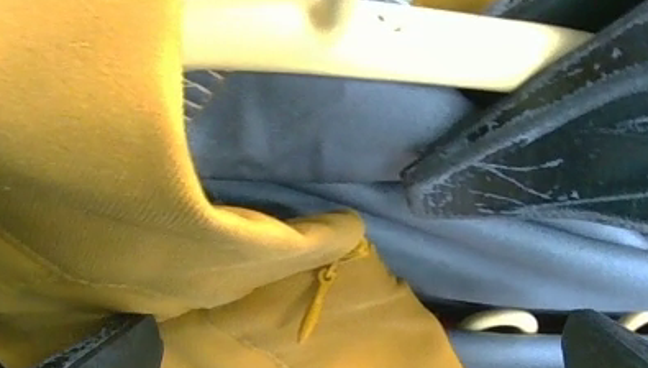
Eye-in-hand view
Q: Please estimate how far the point at (127, 163) lies from the point at (127, 227). [centimetres] Return JSON.
A: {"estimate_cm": 1.4}
Q: What distance separates the point at (589, 347) from the camera, in centimetres? Return JSON.
A: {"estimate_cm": 12.5}
Q: What margin of depth does the point at (465, 316) have over the point at (450, 33), in centimetres? Return JSON.
A: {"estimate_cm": 7.0}
Q: Work out how far the point at (127, 163) is from the camera's viewpoint. [centimetres] Return JSON.
A: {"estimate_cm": 8.5}
Q: Need depth of the point at (127, 227) from the camera. [centimetres] Return JSON.
A: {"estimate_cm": 9.6}
